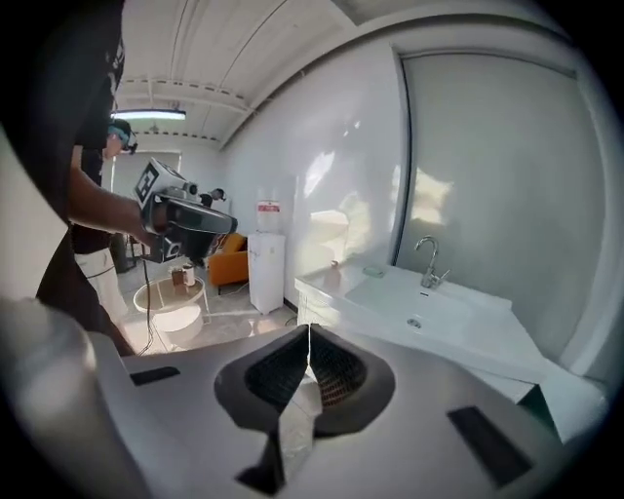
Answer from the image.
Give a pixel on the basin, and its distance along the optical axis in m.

column 429, row 310, 0.47 m

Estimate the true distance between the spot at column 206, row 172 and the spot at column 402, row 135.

roughly 4.08 m

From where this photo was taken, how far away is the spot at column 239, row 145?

roughly 2.28 m

